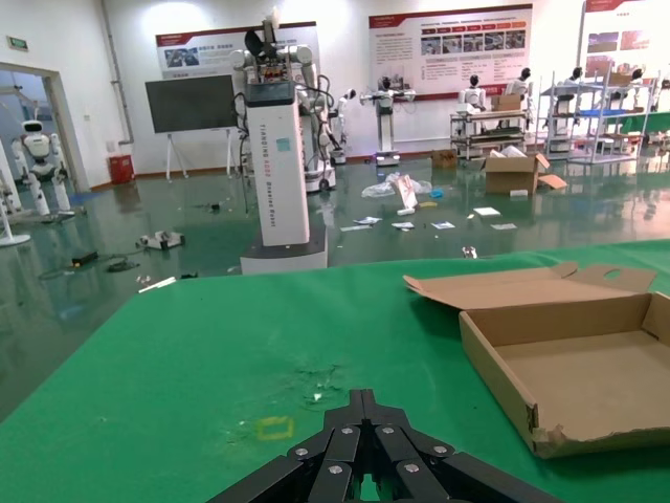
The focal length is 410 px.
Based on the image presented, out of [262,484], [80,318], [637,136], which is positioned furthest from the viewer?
[637,136]

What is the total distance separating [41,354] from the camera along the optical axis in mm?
2075

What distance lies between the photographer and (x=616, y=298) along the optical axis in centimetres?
49.2

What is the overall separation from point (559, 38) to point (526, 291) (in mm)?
6673

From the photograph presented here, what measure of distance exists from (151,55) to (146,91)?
1.771ft

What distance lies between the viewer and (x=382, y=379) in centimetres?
47.2

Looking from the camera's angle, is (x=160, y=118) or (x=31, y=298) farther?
(x=160, y=118)

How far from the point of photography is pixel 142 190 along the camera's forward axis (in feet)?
18.937

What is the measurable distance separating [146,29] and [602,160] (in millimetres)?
6383

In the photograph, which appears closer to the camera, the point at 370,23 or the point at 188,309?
the point at 188,309

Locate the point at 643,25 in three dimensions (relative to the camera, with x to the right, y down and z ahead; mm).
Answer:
(4136, -2972, 5410)

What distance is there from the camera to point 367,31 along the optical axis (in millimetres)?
5863

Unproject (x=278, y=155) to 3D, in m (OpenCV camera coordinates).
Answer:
(-0.303, -0.535, 2.346)

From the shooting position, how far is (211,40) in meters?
5.829

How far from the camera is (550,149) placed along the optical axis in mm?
5448

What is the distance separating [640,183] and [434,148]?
2800mm

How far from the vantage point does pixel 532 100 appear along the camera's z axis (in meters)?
5.666

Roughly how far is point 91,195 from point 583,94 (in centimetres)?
666.3

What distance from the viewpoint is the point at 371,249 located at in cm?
308.3

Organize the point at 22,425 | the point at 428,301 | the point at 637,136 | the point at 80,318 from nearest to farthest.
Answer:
the point at 22,425 < the point at 428,301 < the point at 80,318 < the point at 637,136

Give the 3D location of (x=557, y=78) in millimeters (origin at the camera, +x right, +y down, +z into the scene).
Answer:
(3240, -2463, 5847)

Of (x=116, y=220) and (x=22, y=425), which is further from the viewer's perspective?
(x=116, y=220)
